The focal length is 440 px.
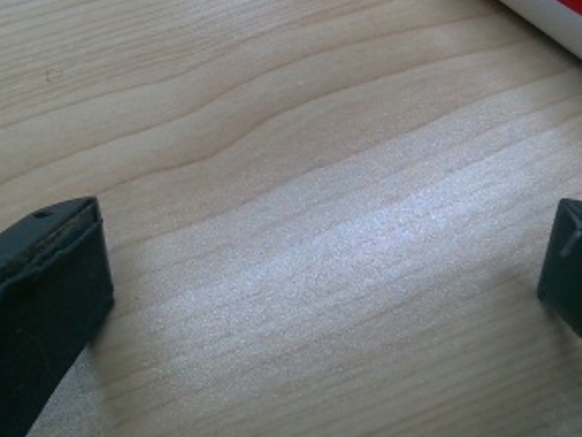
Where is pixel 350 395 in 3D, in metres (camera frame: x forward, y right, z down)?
(0.089, 0.012, 0.036)

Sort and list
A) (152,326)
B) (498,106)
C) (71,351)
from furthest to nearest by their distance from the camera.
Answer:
(498,106) > (152,326) > (71,351)

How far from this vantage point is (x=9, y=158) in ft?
0.359

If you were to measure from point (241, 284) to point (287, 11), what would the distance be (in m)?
0.082

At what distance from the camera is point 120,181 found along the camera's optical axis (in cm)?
10.7

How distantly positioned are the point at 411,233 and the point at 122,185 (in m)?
0.070

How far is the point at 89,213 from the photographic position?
7.9 cm

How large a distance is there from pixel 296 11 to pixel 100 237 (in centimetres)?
8.9

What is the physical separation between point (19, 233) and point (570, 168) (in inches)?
4.78

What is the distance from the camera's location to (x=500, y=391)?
0.293 feet

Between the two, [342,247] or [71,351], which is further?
[342,247]

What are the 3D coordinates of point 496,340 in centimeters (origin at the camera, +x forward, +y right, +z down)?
(9.3, 4.4, 2.6)

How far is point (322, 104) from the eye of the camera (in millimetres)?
116

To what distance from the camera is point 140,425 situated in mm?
87

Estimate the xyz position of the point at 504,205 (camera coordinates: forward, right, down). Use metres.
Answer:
(0.106, 0.052, -0.003)

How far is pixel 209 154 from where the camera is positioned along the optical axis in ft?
0.362

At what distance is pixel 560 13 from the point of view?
11.1cm

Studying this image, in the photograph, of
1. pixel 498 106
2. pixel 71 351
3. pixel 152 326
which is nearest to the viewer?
pixel 71 351

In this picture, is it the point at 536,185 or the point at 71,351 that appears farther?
the point at 536,185

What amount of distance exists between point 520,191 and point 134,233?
0.094 metres

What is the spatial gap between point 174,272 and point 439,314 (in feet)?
0.195

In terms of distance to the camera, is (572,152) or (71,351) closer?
(71,351)

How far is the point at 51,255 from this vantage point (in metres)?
0.068
